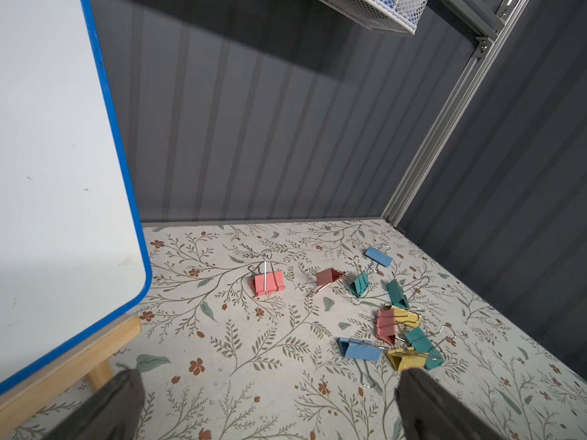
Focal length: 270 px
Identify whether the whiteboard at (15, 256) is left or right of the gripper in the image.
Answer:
Left
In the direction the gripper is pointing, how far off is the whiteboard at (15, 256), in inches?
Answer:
Approx. 2.6 inches
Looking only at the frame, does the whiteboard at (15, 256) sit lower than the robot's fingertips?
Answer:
No
